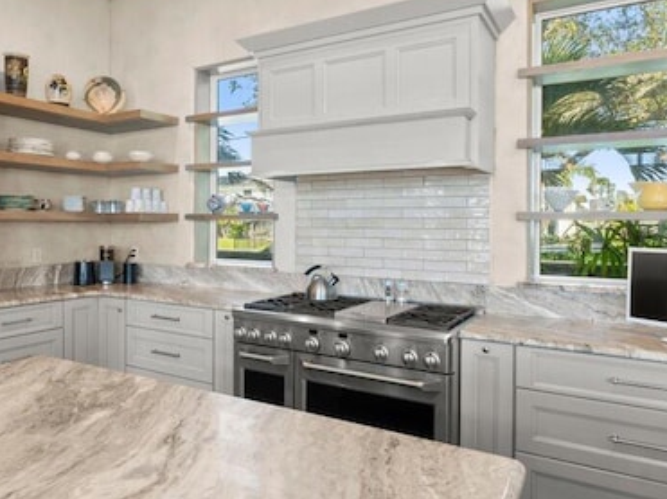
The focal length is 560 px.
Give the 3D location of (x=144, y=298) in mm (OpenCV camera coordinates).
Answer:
(-1226, 318, 3481)

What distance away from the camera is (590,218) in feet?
9.20

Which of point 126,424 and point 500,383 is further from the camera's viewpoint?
point 500,383

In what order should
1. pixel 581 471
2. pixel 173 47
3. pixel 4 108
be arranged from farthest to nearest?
pixel 173 47, pixel 4 108, pixel 581 471

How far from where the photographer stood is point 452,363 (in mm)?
2557

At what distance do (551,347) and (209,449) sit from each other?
1713 millimetres

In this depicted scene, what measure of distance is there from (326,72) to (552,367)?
6.04 feet

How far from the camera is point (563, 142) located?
2880 millimetres

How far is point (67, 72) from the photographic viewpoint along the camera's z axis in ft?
13.4

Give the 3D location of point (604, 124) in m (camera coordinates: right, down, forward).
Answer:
(1.35, -0.64, 2.95)

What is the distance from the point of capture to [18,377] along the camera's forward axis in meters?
1.55

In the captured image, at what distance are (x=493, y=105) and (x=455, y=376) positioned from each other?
1.44 m

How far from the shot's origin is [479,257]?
3.13 m

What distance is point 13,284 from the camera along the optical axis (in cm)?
372

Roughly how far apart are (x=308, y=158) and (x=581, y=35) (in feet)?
5.09

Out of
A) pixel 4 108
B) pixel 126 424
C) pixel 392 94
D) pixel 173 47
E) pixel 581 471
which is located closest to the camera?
pixel 126 424

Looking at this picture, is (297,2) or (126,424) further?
(297,2)

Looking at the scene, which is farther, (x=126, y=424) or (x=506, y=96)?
(x=506, y=96)

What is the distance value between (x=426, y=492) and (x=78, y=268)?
3681 millimetres

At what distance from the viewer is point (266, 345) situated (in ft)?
9.65

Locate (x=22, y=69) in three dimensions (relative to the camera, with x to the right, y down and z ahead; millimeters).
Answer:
(-2106, -1221, 3481)

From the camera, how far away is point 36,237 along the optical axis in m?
3.89

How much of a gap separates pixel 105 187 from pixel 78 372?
10.3ft
